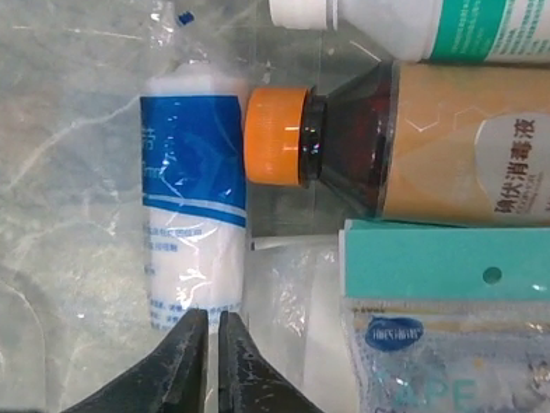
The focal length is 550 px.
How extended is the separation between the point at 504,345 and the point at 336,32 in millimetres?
109

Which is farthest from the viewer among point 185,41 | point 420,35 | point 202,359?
point 185,41

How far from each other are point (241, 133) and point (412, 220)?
55 mm

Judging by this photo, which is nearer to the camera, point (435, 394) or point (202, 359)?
point (202, 359)

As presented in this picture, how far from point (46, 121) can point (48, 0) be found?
0.043 m

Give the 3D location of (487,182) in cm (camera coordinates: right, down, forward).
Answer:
(5.4, -0.6, 14.4)

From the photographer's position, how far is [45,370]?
0.222 metres

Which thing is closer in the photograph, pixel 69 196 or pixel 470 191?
pixel 470 191

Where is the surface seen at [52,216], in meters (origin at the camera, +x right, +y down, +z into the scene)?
(-0.088, 0.004, 0.212)

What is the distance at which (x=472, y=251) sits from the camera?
0.149 metres

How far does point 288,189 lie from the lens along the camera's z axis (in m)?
0.194

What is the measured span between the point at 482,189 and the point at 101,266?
0.141 meters

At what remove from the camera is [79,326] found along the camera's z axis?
217mm

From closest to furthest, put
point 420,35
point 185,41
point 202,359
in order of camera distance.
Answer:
point 202,359
point 420,35
point 185,41

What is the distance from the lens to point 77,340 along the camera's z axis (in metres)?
0.218

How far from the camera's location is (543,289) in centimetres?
14.8

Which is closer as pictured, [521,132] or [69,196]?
[521,132]

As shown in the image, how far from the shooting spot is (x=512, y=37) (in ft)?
0.470

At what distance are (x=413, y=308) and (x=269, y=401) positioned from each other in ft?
0.269

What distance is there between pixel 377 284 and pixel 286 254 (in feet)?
0.154

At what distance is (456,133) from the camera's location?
0.466 ft

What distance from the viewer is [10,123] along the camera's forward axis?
209 millimetres

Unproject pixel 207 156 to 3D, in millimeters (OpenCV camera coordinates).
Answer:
(-20, -14, 161)
